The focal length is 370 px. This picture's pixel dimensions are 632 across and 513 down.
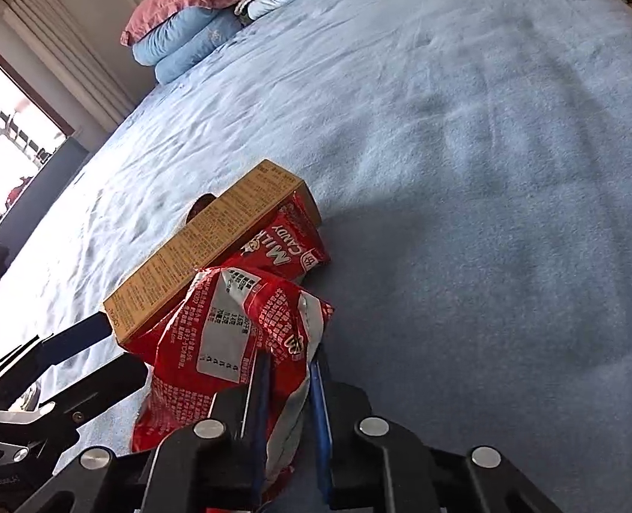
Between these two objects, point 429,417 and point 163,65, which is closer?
point 429,417

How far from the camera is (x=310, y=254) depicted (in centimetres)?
17.8

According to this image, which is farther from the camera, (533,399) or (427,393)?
(427,393)

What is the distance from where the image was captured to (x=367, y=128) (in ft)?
0.836

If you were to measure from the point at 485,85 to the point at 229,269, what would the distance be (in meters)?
0.209

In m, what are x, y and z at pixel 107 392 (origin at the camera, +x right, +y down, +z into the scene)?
(-0.087, 0.057, 0.130)

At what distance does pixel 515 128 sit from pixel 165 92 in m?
1.487

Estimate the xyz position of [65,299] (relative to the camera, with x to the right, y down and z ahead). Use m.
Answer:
(-0.341, 0.058, 0.420)

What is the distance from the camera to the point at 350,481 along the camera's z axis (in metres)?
0.065

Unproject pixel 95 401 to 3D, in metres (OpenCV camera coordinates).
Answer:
(-0.090, 0.060, 0.125)

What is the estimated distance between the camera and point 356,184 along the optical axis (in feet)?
0.718

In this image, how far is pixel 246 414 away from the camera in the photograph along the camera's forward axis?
8.4 centimetres

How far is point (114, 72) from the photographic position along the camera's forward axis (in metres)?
2.009

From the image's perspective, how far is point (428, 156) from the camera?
19.9 cm

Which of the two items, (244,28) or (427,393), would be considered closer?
(427,393)

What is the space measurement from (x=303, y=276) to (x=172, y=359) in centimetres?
7.5

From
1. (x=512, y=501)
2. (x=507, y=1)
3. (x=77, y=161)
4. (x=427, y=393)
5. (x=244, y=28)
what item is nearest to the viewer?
(x=512, y=501)

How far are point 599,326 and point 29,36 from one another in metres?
2.715

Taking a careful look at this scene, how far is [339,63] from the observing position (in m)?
0.375

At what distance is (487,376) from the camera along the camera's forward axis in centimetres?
11.1

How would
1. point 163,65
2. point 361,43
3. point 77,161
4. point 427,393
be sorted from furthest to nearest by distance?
1. point 77,161
2. point 163,65
3. point 361,43
4. point 427,393

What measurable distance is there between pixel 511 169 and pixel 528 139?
26 millimetres

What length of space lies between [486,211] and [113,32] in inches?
112.90
